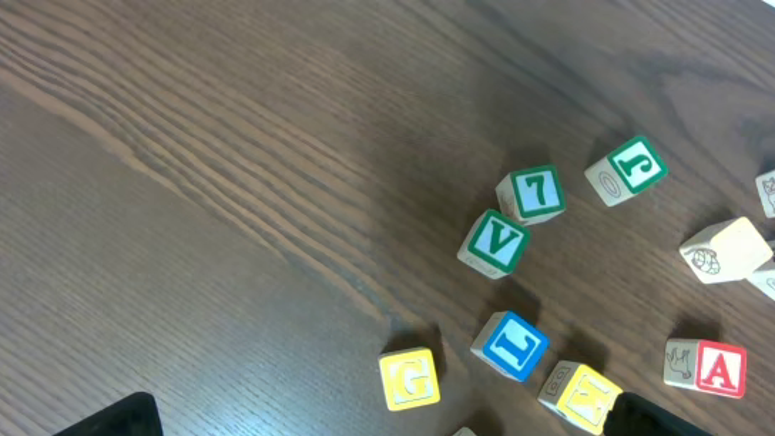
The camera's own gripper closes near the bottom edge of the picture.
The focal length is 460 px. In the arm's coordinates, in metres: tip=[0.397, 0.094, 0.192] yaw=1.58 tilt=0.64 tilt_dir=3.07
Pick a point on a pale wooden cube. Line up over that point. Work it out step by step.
Pale wooden cube: pixel (725, 251)
Going straight down, the gripper lands at: (358, 366)
Gap right in the image ≈ 0.223 m
Gap up in the image ≈ 0.071 m
Image right, in the arm's axes = (cos(yaw), sin(yaw)) = (cos(1.58), sin(1.58)) = (-0.009, 1.000)
Image up, in the arm's axes = (-sin(yaw), cos(yaw)) = (-1.000, -0.009)
Move = gap right * image right + gap up * image up = 0.223 * (-0.009, 1.000) + 0.071 * (-1.000, -0.009) = (-0.073, 0.222) m
Goal = tip + move = (0.397, 0.094) + (-0.073, 0.222) = (0.324, 0.316) m
Distance to move = sqrt((-0.073)^2 + 0.222^2) = 0.234 m
Lined up already (within 0.02 m)? 0.234 >= 0.02, so no
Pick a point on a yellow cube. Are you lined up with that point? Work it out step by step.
Yellow cube: pixel (406, 365)
Going straight down, the gripper lands at: (358, 366)
Gap right in the image ≈ 0.027 m
Gap up in the image ≈ 0.003 m
Image right, in the arm's axes = (cos(yaw), sin(yaw)) = (cos(1.58), sin(1.58)) = (-0.009, 1.000)
Image up, in the arm's axes = (-sin(yaw), cos(yaw)) = (-1.000, -0.009)
Move = gap right * image right + gap up * image up = 0.027 * (-0.009, 1.000) + 0.003 * (-1.000, -0.009) = (-0.003, 0.027) m
Goal = tip + move = (0.397, 0.094) + (-0.003, 0.027) = (0.394, 0.121) m
Distance to move = sqrt((-0.003)^2 + 0.027^2) = 0.027 m
Lined up (within 0.02 m)? 0.027 >= 0.02, so no
